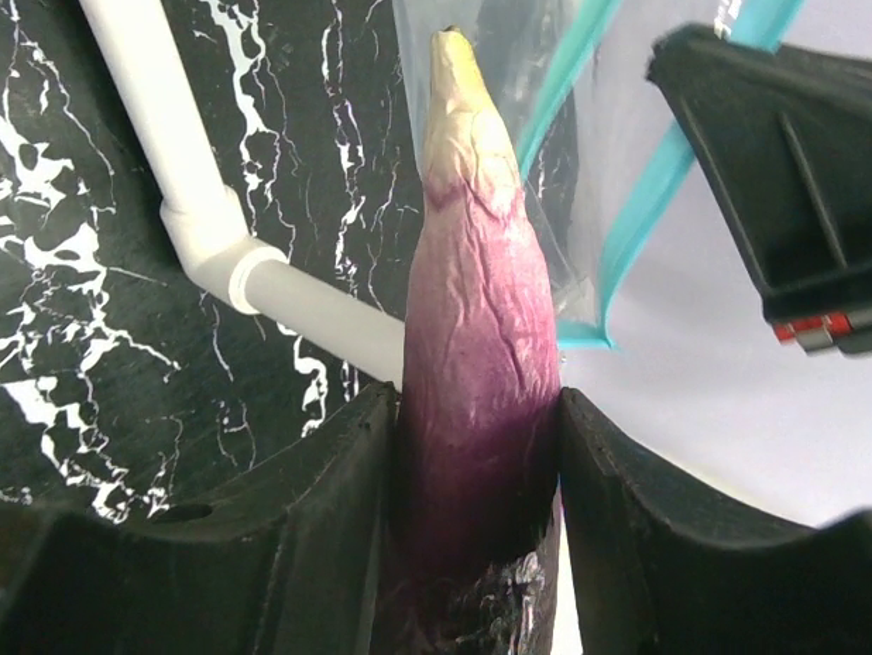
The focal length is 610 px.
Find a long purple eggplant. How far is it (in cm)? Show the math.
Position in the image: (466, 595)
Edges: (406, 340), (557, 355)
Size in pixels = sqrt((557 - 406)^2 + (355 - 340)^2) = 152 px
True size: about 3.3 cm
Distance = focal length * true size / size in pixels = 610 * 3.3 / 152 = 13.2 cm
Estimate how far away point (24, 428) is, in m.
0.26
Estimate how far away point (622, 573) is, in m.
0.08
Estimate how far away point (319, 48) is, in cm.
31.4
